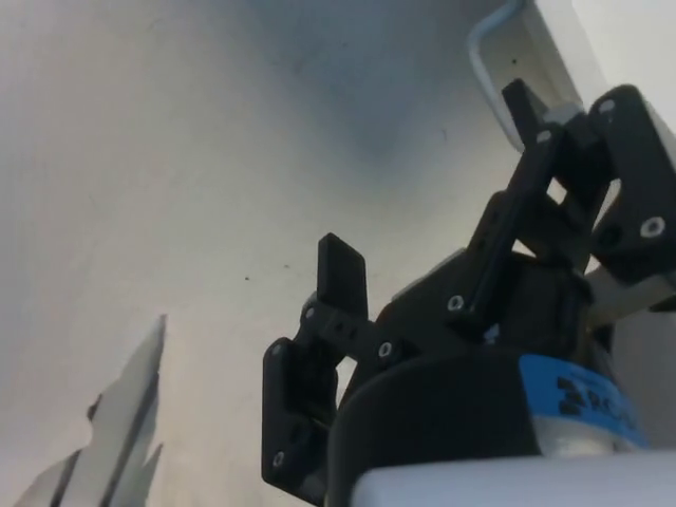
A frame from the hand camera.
Please compute the straight-line distance between the spot at (246, 51) and the spot at (305, 285). In centimeters, please. Just the number.
18.9
Please compute the straight-line distance between the spot at (181, 75) and the spot at (50, 193). In centimeters, please. Just the number.
12.1
Please compute the straight-line distance between the spot at (340, 209) and the spot at (281, 262). In centimeters, please. Just the number.
6.4
What's the distance to the spot at (181, 75) from the camera position (centimeters)? Just the number.
43.7
Please tell me the depth of the spot at (50, 193) as seen from the camera. In centimeters, please. Just the number.
44.4
